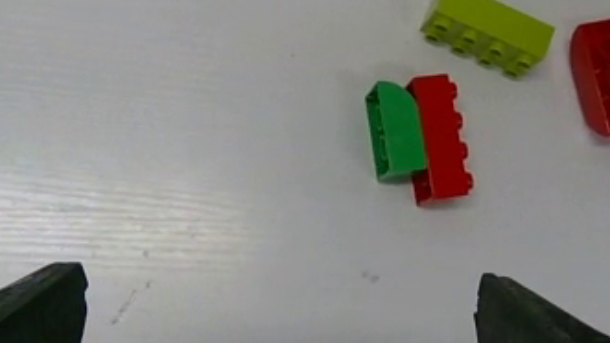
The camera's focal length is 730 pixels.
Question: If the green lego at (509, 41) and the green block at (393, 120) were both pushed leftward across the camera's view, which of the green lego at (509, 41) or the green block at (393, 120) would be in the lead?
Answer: the green block

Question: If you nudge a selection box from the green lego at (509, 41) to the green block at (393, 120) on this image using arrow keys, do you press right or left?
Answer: left

